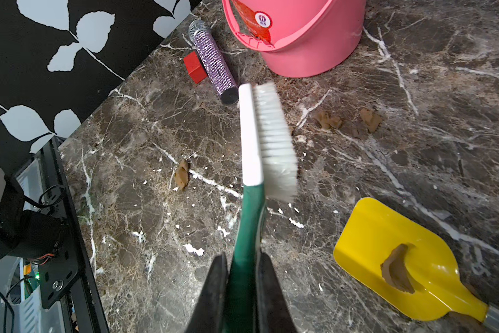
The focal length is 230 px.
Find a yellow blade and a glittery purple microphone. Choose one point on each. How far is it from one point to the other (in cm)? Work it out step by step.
Yellow blade: pixel (377, 229), depth: about 21.9 cm
Glittery purple microphone: pixel (212, 59), depth: about 42.1 cm
Difference across the image: about 27.4 cm
Depth difference = 42.1 - 21.9 = 20.2 cm
Straight-line distance = sqrt(difference across the image^2 + depth difference^2) = sqrt(27.4^2 + 20.2^2) = 34.0 cm
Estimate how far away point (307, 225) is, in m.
0.258
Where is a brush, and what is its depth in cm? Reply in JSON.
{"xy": [269, 158], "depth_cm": 11.7}
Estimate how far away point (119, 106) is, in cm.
54.9
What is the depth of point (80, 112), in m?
0.621
